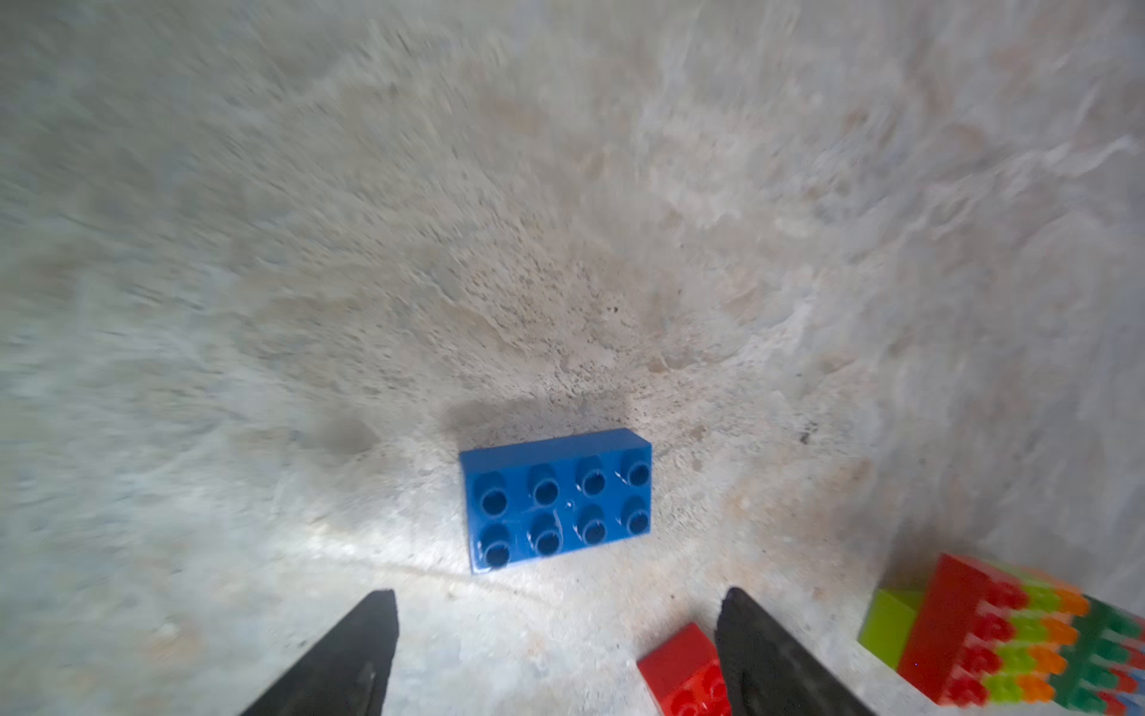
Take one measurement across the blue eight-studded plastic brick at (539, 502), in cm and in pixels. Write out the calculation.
Physical size ≈ 5.9 cm
Opposite edges: (466, 513), (652, 486)
Size in pixels = √((652 − 466)² + (513 − 486)²) = 188 px
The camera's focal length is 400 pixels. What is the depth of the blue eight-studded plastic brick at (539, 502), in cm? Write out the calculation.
Distance from the camera = focal length × physical size / size in pixels = 400 × 5.9 / 188 = 12.6 cm
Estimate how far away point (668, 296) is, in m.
0.14
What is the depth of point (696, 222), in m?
0.14
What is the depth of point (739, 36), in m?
0.13
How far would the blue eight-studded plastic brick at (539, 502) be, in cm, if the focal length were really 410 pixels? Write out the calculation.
Distance from the camera = focal length × physical size / size in pixels = 410 × 5.9 / 188 = 12.9 cm
